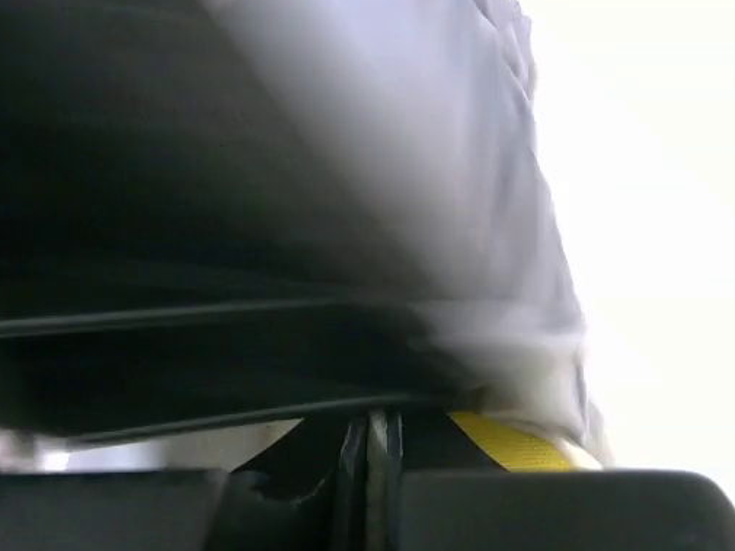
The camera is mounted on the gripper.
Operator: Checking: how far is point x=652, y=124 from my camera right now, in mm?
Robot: around 323 millimeters
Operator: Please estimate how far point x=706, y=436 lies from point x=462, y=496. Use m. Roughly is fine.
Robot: around 0.22 meters
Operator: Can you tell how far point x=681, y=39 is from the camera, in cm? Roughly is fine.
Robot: around 35 centimeters
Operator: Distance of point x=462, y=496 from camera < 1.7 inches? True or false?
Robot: true
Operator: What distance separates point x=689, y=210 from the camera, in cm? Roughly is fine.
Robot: around 27 centimeters
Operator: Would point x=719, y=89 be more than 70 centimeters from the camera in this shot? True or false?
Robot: false
